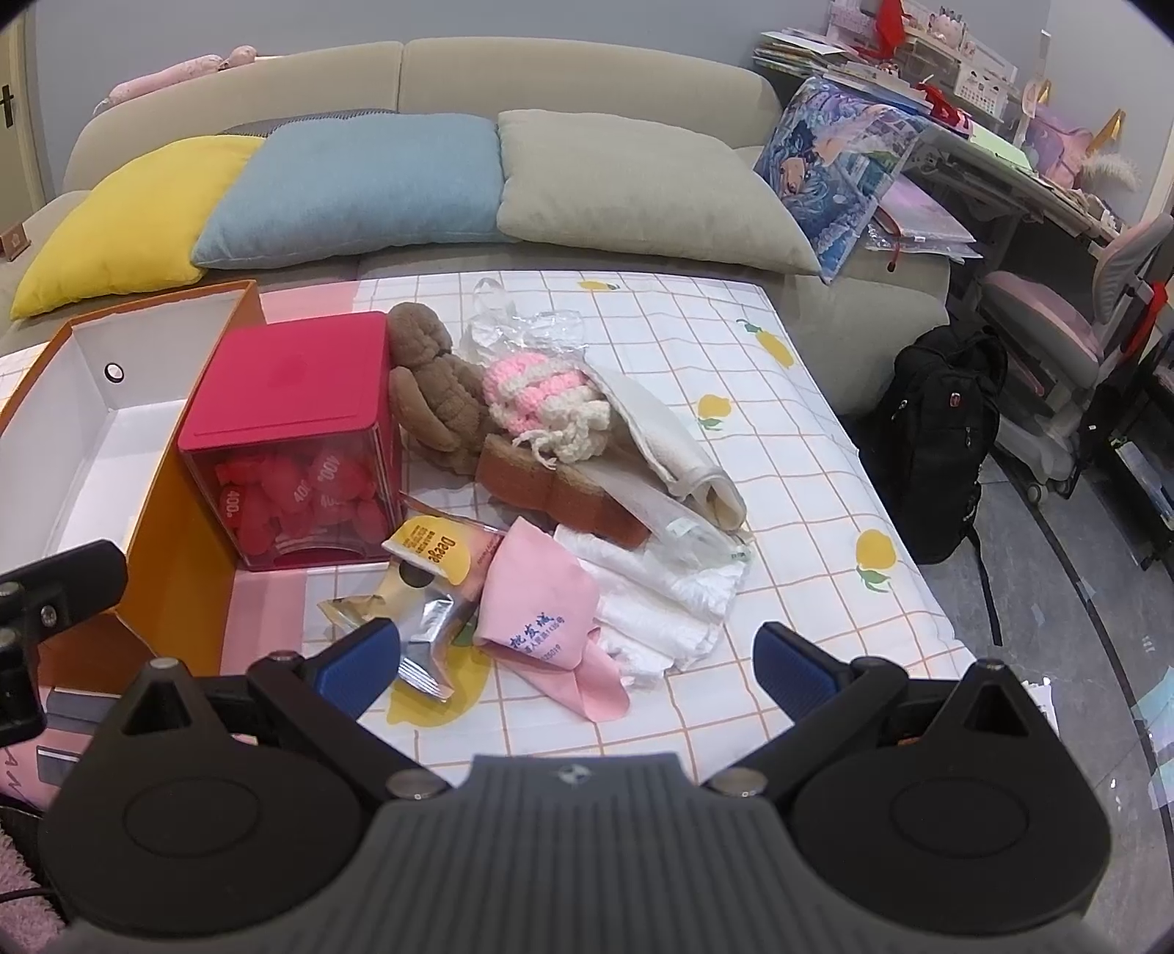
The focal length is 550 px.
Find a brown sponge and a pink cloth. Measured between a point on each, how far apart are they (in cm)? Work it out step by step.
Brown sponge: at (511, 475), depth ≈ 34.3 cm
Pink cloth: at (536, 617), depth ≈ 30.2 cm
Offset in the image plane ≈ 8.3 cm
Depth offset = 34.3 - 30.2 = 4.1 cm
Total distance = √(offset in the image plane² + depth offset²) = √(8.3² + 4.1²) = 9.3 cm
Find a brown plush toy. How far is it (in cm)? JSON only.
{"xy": [434, 389], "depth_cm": 35.9}
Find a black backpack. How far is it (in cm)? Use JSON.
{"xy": [927, 439], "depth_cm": 77.1}
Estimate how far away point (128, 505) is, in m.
0.339
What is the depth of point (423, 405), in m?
0.337
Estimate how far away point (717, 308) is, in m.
0.625
